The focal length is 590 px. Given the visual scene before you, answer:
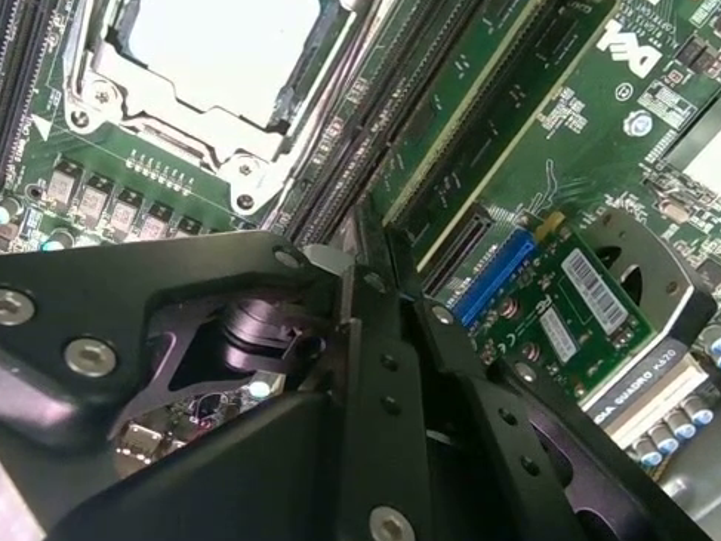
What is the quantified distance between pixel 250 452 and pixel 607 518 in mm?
64

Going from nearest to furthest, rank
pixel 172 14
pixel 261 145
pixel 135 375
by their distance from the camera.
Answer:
pixel 135 375, pixel 172 14, pixel 261 145

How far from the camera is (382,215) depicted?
0.174m

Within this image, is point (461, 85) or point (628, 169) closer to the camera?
point (461, 85)

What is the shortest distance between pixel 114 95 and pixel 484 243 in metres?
0.126

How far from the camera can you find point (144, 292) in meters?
0.086

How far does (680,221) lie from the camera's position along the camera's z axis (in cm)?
19.8

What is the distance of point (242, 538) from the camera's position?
63 mm

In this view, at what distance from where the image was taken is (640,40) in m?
0.170

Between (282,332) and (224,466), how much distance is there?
47 millimetres

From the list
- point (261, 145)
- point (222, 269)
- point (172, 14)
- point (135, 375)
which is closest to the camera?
point (135, 375)

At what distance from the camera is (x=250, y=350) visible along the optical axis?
4.53 inches

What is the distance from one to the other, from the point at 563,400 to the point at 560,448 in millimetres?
12

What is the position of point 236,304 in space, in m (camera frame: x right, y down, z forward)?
(-0.024, 0.006, 0.111)

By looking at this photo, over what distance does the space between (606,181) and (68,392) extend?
0.573 feet

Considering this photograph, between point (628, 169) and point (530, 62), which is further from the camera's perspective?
point (628, 169)

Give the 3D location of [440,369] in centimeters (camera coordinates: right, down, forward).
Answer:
(1.5, 1.9, 11.1)

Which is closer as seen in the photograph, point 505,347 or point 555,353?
point 555,353

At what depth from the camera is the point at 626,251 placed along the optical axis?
0.518 ft

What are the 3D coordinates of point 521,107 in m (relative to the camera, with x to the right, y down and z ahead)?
(0.042, -0.042, 0.155)

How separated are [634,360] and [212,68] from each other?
0.133 meters

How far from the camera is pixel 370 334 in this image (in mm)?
104

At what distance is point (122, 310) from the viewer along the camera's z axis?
81 mm
